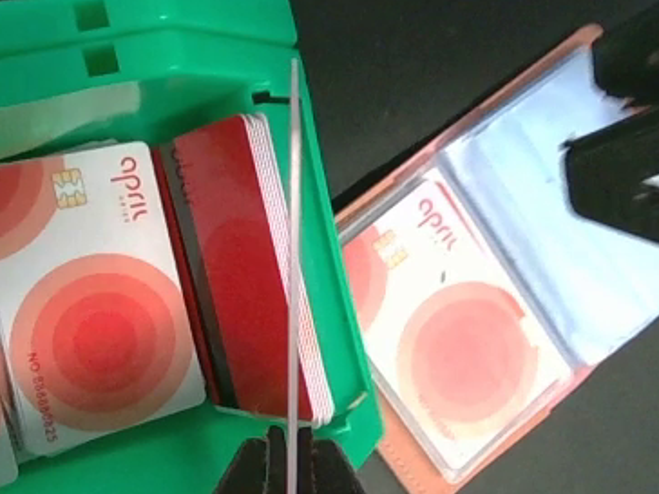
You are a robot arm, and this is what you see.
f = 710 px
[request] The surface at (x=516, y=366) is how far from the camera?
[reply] approximately 9.9 in
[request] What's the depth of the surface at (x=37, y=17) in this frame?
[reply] approximately 5.7 in
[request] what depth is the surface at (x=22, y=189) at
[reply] approximately 7.8 in
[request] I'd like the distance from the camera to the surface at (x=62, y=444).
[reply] approximately 8.1 in
